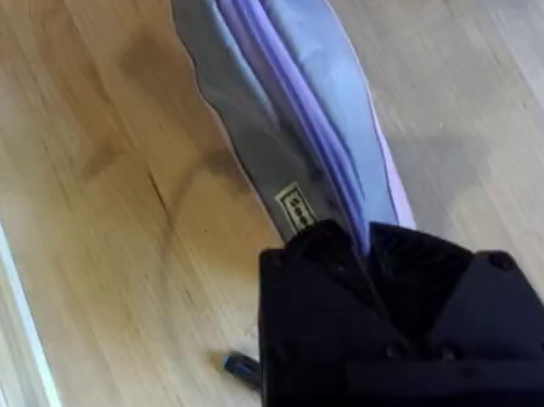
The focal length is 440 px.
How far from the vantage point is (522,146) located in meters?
0.263

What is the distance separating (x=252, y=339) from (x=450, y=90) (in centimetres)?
19.8

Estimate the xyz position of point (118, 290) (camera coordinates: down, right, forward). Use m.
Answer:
(0.062, -0.109, 0.309)

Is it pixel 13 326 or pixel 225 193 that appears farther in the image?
pixel 13 326

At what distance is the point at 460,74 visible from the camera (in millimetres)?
269

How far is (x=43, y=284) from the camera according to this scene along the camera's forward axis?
321mm

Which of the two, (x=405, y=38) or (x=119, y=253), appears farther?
(x=119, y=253)

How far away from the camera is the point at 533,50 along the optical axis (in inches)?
10.31

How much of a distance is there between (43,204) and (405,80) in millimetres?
265

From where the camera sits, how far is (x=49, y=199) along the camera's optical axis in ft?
1.046

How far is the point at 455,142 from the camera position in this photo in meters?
0.269

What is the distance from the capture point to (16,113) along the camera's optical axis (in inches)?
12.72

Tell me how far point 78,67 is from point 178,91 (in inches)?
3.12

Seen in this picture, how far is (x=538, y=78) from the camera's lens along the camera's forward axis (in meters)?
0.261

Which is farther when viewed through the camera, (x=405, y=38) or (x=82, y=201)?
(x=82, y=201)

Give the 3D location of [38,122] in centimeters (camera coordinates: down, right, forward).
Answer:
(-6.0, -17.2, 32.0)

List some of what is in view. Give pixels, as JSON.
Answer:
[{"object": "bag", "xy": [289, 120]}]

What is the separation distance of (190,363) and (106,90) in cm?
20.0
